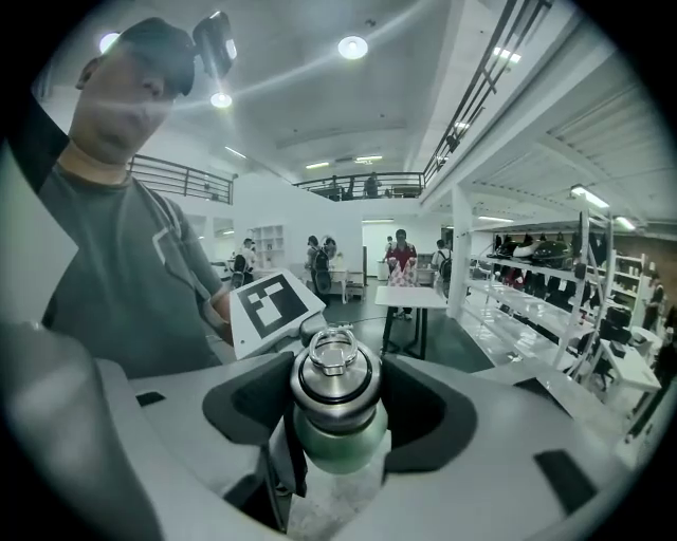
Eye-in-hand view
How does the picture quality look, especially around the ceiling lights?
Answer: Hazy, with glare streaks from the lights
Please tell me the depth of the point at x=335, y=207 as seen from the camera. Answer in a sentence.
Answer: From where the picture was taken, the point at x=335, y=207 is about 3.83 meters away.
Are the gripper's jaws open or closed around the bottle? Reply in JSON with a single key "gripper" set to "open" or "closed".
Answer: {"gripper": "closed"}
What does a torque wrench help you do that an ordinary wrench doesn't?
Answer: It lets you tighten a bolt or nut to a specific, measured torque.
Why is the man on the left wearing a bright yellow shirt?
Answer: His shirt isn't bright yellow; it's a dark greyish colour.
